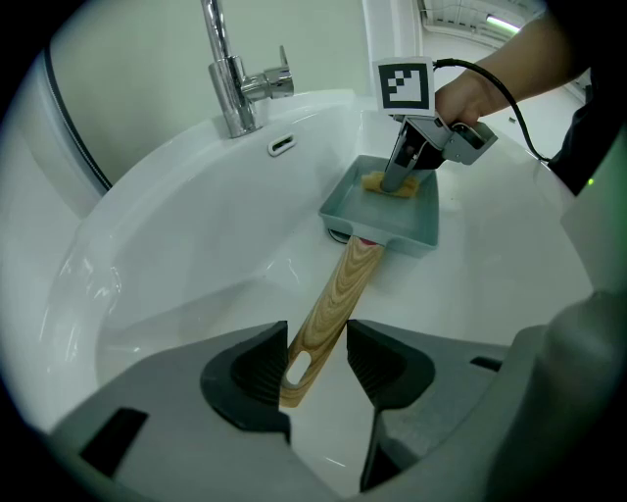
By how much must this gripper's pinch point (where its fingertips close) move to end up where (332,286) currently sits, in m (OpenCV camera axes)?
(0.007, -0.023, 0.011)

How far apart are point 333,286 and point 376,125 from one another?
1.305 feet

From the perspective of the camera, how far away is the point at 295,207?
8.34 inches

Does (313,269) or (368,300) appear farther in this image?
(313,269)

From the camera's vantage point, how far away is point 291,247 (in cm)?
21.1

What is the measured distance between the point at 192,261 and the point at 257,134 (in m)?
0.163

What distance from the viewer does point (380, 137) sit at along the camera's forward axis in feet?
0.957

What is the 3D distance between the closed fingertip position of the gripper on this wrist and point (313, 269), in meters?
0.086

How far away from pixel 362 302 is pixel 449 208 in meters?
0.262

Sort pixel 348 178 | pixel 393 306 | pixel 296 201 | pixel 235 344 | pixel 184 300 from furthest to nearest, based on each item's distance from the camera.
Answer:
pixel 348 178 → pixel 296 201 → pixel 393 306 → pixel 184 300 → pixel 235 344

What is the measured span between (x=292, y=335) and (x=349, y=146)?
36.7 cm

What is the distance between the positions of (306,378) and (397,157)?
253 millimetres

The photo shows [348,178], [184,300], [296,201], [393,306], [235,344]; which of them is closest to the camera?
[235,344]

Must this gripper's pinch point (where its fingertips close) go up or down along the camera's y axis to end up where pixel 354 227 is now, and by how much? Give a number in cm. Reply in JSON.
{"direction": "up", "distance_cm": 8.1}

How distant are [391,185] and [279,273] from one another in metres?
0.215

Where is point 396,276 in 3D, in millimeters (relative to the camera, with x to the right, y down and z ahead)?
(106, 35, 177)

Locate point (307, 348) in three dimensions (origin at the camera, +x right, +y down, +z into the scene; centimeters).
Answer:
(-0.6, 7.0, 9.4)

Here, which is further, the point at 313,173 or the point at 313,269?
the point at 313,173

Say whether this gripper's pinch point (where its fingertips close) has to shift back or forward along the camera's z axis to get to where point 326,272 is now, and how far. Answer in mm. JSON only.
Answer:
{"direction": "forward", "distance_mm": 77}

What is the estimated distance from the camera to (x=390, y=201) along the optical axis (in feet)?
0.793

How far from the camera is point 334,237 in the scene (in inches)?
8.44

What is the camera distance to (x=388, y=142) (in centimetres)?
29.0

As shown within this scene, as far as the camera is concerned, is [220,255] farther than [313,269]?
No

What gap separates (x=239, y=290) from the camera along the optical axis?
165mm

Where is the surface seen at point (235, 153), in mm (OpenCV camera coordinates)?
(-84, -103, 129)

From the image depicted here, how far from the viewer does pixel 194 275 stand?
12.2 cm

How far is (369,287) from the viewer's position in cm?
17.4
